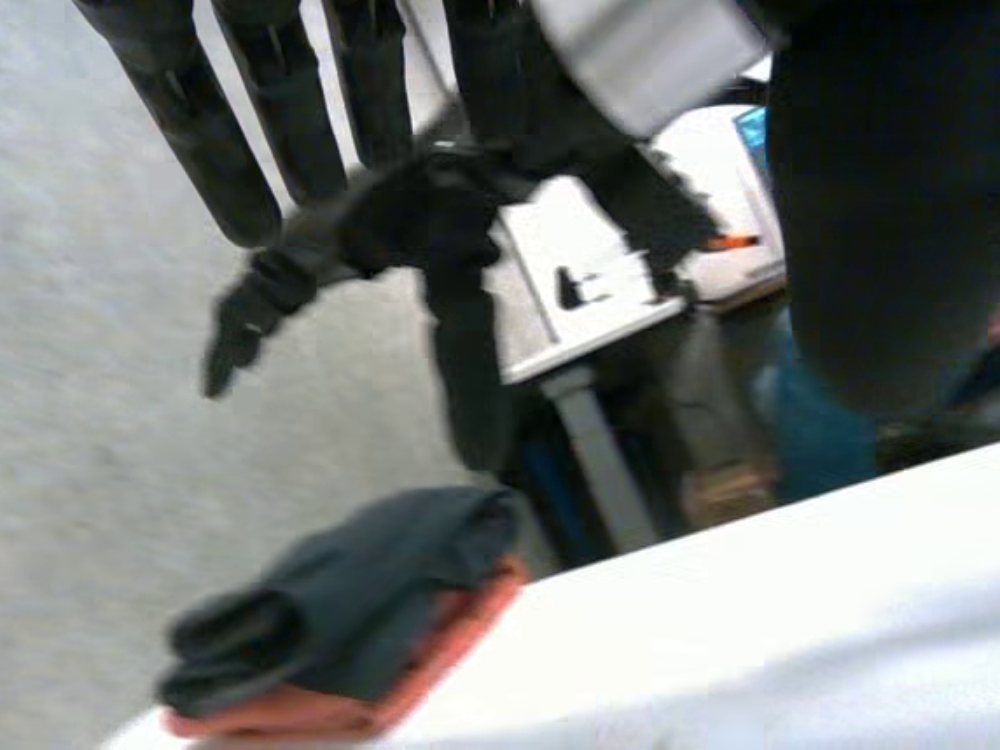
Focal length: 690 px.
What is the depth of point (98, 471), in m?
0.785
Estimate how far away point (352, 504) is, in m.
1.174
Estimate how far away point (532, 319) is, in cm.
249.4
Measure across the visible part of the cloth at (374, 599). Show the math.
True span ≈ 27.9 cm
Opposite edges: (185, 716), (515, 512)
Apparent span = √((515 − 185)² + (716 − 512)²) = 388 px
